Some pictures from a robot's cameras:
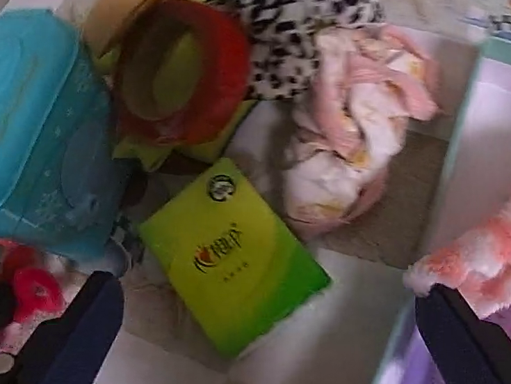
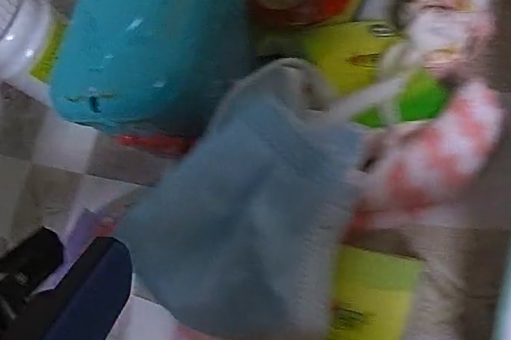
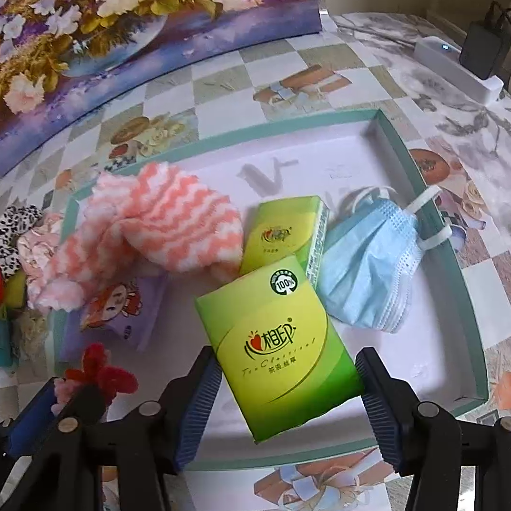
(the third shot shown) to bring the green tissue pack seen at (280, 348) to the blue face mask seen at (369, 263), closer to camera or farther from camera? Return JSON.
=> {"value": "farther"}
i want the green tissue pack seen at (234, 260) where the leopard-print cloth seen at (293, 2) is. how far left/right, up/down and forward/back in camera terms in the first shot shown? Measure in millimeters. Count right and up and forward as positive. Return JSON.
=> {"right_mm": 21, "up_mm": 90, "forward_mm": -8}
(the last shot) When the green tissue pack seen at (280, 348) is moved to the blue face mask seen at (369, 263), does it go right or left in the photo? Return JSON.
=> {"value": "right"}
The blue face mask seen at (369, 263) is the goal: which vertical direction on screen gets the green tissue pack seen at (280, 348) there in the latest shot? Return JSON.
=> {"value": "up"}
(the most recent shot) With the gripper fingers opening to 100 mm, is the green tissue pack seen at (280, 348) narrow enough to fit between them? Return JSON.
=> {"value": true}
